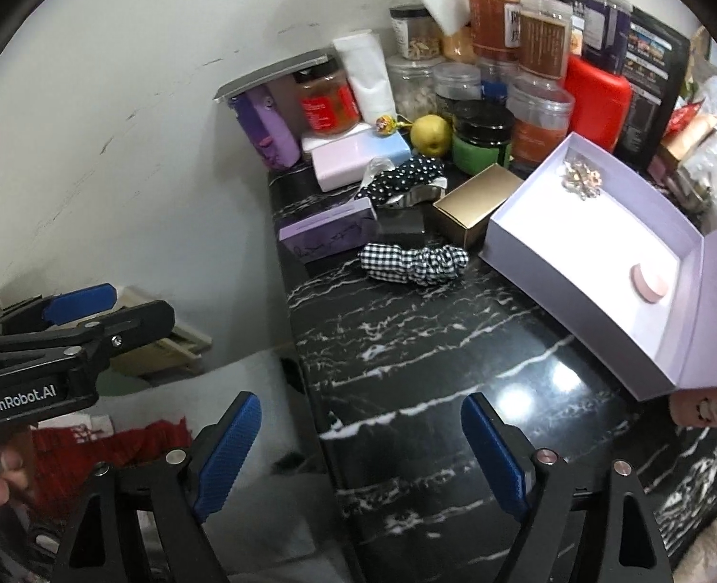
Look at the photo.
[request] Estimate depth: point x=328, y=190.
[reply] 35.2 centimeters
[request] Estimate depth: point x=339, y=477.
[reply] 20.7 centimeters
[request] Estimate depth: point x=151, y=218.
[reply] 43.0 centimeters
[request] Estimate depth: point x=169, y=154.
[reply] 35.1 centimeters
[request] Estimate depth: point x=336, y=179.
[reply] 33.7 centimeters
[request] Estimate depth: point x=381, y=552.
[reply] 16.8 centimeters
